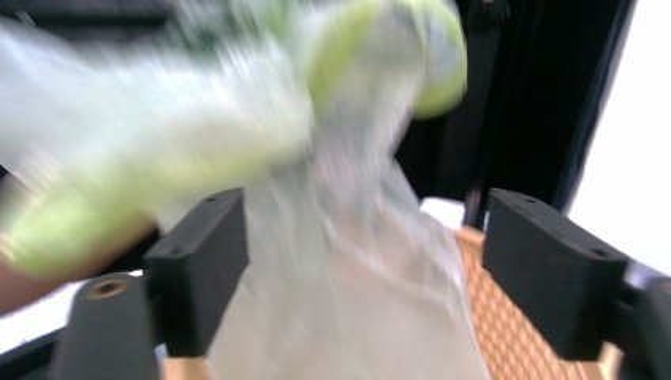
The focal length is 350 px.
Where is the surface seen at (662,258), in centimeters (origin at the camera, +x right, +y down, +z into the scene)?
(141.5, 30.0, 147.9)

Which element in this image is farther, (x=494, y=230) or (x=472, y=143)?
(x=472, y=143)

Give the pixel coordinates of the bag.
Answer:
(348, 303)

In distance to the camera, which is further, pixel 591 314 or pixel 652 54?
pixel 652 54

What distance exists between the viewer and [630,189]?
1.51 metres

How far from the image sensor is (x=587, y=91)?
1.26 meters

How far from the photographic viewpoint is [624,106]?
144.4cm

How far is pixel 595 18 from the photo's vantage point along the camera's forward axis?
46.06 inches

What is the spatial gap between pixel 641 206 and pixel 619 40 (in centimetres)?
76.7

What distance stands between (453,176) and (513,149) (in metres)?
0.29

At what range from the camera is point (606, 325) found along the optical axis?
0.07 metres

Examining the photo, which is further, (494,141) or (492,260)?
(494,141)

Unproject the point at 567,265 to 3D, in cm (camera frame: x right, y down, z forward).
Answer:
(5.0, 1.6, 7.3)

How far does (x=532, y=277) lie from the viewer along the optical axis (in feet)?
0.28

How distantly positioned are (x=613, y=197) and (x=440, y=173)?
31.13 inches

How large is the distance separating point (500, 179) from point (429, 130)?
417mm

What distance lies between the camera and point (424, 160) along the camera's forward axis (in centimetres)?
159.8

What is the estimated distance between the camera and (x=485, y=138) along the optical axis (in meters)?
1.56
